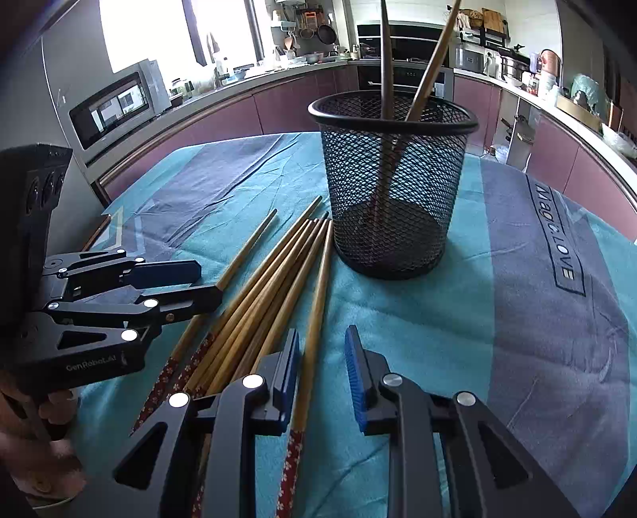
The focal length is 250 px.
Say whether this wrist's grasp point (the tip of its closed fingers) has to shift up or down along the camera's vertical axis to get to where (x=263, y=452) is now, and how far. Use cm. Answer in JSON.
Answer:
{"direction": "down", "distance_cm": 4.8}

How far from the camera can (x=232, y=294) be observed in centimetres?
15.5

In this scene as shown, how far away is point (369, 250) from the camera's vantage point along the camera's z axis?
0.137 meters

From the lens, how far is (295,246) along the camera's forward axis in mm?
166

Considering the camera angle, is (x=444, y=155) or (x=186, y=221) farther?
(x=186, y=221)

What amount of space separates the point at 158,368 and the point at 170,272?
0.221 ft

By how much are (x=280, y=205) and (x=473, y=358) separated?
0.189 metres

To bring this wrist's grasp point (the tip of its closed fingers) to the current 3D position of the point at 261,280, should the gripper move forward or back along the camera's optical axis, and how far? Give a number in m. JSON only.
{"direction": "forward", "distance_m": 0.024}

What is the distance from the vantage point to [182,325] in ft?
0.471

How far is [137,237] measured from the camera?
22.4 cm

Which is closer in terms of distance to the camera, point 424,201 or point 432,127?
point 432,127

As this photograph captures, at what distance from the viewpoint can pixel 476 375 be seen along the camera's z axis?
0.329ft

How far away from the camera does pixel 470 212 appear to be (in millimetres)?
177

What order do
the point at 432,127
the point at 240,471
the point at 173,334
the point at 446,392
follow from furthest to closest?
the point at 173,334, the point at 446,392, the point at 432,127, the point at 240,471

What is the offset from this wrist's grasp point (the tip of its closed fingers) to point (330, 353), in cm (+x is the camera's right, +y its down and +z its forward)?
(0.4, 0.4, -0.6)

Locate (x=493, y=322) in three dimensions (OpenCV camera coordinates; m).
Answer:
(0.102, 0.027, 0.117)

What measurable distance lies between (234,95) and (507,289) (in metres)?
1.008

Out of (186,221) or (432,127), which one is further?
(186,221)

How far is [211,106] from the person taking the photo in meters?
0.632

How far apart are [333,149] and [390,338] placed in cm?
9.9

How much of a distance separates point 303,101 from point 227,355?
57.80 inches

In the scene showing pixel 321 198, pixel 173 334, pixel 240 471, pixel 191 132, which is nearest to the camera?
pixel 240 471

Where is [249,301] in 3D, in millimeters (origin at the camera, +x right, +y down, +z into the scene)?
(-43, 15, 144)

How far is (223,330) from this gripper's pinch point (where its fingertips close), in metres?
0.058

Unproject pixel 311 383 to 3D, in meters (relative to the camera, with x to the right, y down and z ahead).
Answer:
(-0.004, 0.052, 0.111)

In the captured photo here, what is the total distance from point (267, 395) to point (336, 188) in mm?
102

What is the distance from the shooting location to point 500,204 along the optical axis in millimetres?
178
